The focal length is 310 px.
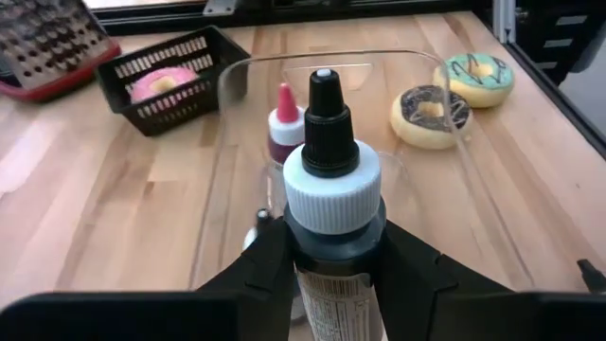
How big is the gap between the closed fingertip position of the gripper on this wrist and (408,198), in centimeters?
18.9

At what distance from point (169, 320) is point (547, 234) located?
1.000 feet

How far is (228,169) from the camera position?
31.3 centimetres

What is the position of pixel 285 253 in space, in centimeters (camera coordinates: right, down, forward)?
(-0.5, 2.0, 7.6)

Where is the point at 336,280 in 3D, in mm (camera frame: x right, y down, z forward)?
(9, 31, 88)

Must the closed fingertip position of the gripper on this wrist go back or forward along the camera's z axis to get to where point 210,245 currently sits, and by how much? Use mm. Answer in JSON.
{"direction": "forward", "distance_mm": 150}

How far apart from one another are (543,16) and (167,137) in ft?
2.037

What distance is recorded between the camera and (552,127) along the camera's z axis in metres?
0.326

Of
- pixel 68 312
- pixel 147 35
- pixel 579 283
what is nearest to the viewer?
pixel 68 312

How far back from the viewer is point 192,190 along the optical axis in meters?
0.297

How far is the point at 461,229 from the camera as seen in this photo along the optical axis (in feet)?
0.841

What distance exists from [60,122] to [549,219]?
0.533 meters

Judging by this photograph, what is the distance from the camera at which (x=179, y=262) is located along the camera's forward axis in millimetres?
251

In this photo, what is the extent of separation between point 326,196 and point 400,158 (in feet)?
0.828

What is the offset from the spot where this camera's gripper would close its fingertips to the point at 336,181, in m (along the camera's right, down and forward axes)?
(-0.002, -0.017, -0.032)

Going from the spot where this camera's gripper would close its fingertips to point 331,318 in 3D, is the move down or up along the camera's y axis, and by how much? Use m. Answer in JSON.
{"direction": "down", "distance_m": 0.028}

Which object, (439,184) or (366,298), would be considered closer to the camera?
(366,298)

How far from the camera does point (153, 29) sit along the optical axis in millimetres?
507

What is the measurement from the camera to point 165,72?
1.240 ft

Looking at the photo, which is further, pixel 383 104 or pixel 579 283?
pixel 383 104

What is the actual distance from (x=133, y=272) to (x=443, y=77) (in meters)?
0.369

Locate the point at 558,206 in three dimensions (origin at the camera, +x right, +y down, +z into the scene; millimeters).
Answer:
(221, 29, 265)

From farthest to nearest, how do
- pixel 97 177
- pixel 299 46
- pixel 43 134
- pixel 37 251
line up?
pixel 299 46
pixel 43 134
pixel 97 177
pixel 37 251

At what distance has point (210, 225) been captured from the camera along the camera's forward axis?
272mm

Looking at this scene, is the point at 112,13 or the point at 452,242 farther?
the point at 112,13

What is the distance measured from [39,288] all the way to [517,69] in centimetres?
56.0

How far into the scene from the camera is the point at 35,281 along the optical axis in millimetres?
246
